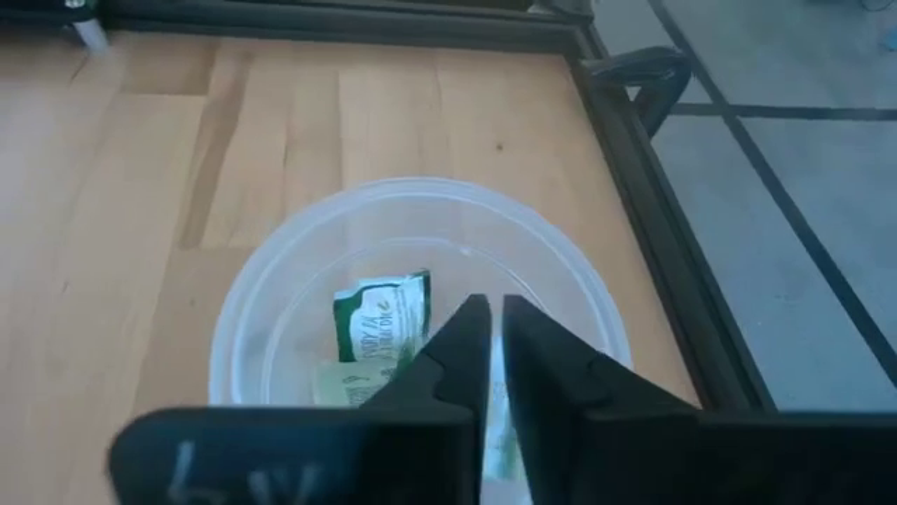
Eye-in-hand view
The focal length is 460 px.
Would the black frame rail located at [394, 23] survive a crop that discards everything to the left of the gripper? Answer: no
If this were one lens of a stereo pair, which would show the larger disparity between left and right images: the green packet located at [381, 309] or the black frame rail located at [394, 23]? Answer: the green packet
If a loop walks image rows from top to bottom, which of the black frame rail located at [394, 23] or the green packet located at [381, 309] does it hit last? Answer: the green packet
